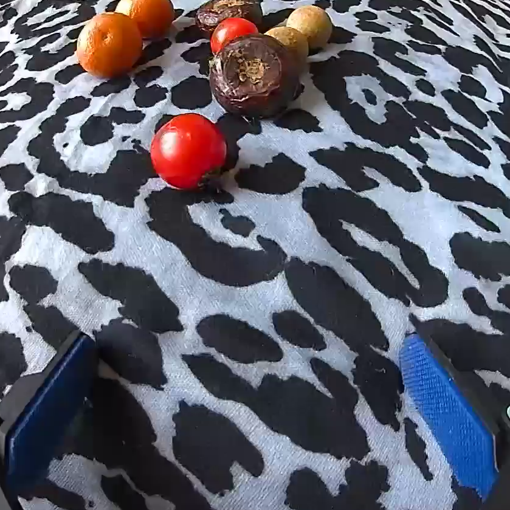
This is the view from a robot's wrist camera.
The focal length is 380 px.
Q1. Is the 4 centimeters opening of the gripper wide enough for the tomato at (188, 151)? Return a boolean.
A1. True

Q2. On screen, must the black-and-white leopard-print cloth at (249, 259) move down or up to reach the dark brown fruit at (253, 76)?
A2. Up

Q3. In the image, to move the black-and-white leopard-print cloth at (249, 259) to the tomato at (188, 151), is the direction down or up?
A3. Up

